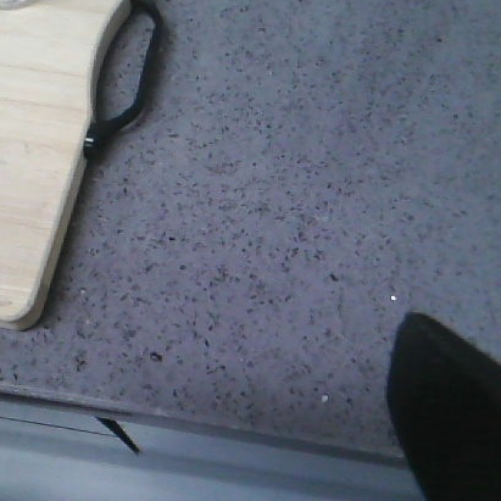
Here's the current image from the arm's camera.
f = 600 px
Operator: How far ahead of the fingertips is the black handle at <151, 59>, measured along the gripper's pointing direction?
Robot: ~20.2 cm
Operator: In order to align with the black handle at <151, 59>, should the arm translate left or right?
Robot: left
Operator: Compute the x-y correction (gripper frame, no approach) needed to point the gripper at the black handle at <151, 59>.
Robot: 2.2 cm left / 3.0 cm up
